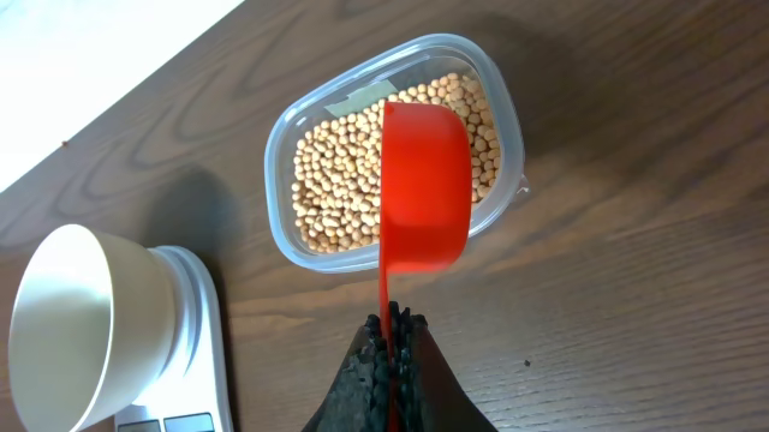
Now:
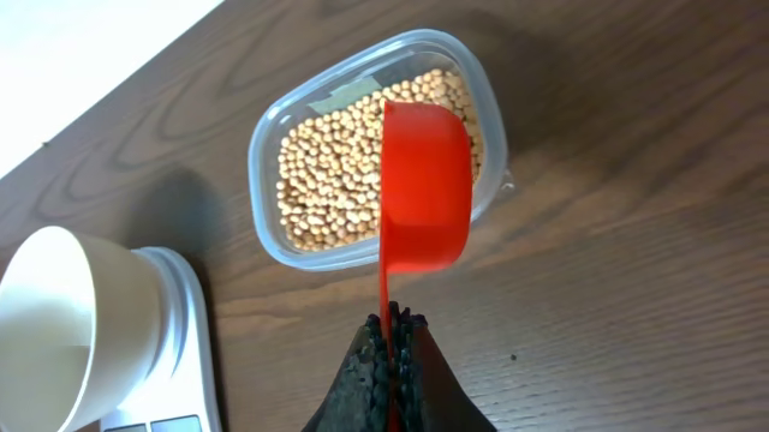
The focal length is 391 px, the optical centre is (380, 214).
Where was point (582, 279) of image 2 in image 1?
[598, 285]
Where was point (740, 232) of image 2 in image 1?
[764, 240]
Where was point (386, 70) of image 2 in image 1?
[402, 73]
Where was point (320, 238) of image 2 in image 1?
[334, 240]
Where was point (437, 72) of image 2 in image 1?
[454, 76]
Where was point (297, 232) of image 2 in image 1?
[312, 233]
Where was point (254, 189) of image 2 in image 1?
[269, 190]
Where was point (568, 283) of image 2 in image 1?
[584, 289]
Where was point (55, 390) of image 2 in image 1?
[73, 384]
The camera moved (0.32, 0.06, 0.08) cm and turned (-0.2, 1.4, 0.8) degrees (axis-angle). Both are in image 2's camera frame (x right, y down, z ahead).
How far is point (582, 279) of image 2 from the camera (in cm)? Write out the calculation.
In image 1: (598, 285)
Lens distortion: small
With the camera's turn undone = (598, 285) rotated by (0.2, -1.4, -0.8) degrees = (586, 280)
Disparity in x = 586 - 582 = 4 px, too small to triangulate
Depth by eye ~ 22.6 cm
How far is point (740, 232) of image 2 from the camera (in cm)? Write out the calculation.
In image 1: (764, 240)
Lens distortion: small
With the camera's turn undone = (764, 240) rotated by (0.2, -1.4, -0.8) degrees = (746, 233)
Disparity in x = 746 - 740 = 6 px, too small to triangulate
Depth by eye ~ 19.6 cm
